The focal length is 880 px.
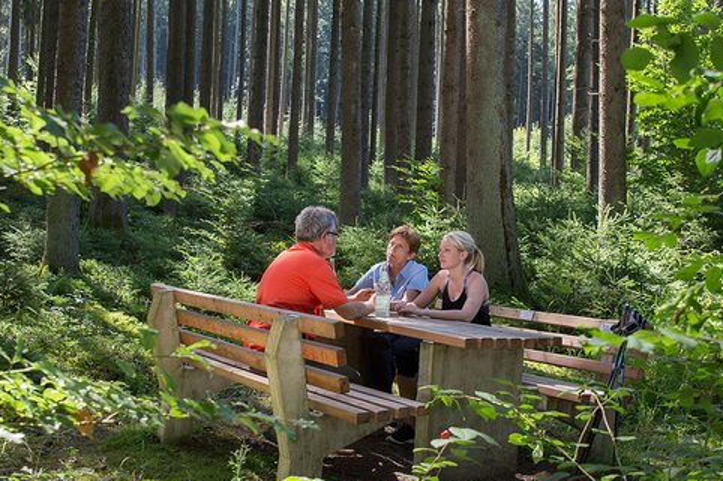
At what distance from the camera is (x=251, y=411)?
78.3 inches

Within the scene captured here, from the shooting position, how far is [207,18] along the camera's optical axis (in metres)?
21.1

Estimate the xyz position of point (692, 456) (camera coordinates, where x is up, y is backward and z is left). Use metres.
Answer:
(-0.58, -2.31, -0.89)

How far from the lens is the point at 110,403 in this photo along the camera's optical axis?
1.87 meters

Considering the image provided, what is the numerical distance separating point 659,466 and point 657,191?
10.6m

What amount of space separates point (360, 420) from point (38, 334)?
14.5ft

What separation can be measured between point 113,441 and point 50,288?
15.8 feet

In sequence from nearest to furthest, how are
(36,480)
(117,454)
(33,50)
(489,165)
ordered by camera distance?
(36,480), (117,454), (489,165), (33,50)

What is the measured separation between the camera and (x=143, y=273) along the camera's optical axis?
462 inches

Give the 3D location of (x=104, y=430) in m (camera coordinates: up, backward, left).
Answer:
(-1.29, -5.99, 1.74)

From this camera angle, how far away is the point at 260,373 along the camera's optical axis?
522cm

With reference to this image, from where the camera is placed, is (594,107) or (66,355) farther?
(594,107)

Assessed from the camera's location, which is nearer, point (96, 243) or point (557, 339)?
point (557, 339)

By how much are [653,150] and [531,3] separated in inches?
1049

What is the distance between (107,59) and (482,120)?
209 inches

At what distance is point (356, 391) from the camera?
5.02 metres

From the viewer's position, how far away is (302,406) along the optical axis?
15.2ft

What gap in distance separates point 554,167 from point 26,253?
1726cm

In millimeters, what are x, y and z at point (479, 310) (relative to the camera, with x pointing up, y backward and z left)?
(-505, -6232, -843)

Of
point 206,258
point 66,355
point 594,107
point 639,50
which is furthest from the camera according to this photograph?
point 594,107

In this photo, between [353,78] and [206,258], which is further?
[353,78]

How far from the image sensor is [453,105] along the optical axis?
48.9ft

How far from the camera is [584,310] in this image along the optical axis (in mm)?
9941
